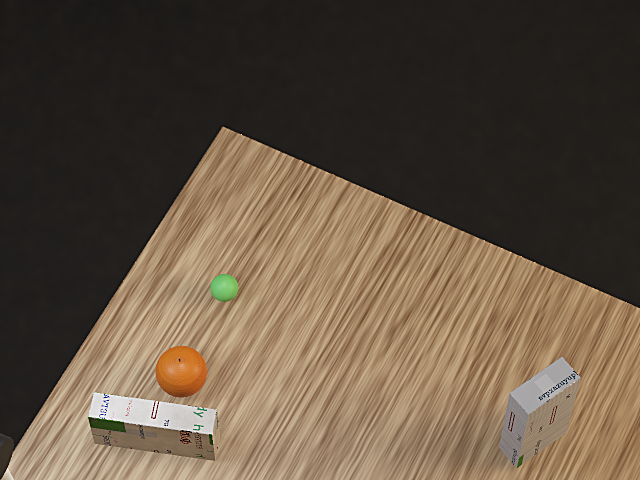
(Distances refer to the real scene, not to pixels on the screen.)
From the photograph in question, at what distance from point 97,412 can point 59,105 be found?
151.5cm

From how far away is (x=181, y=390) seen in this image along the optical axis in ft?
8.63

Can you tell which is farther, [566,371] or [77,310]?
[77,310]

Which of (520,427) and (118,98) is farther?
(118,98)

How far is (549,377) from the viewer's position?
8.191 feet

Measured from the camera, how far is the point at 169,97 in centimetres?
398.4

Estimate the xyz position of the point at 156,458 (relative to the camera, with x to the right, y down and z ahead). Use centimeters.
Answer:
(-22.2, 29.7, 262.9)

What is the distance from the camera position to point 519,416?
2502 mm

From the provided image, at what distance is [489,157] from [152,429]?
4.980 ft

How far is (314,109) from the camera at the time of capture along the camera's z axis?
3.97 metres

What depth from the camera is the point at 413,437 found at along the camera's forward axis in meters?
2.64

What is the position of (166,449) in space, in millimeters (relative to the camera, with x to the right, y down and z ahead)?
(-208, 284, 2618)

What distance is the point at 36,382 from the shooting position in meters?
3.66

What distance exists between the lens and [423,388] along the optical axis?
2681 millimetres

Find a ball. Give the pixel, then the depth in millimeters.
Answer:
[224,287], 2718 millimeters

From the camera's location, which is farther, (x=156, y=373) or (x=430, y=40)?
(x=430, y=40)

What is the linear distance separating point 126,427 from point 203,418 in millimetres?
105

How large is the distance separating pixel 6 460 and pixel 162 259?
76.3cm
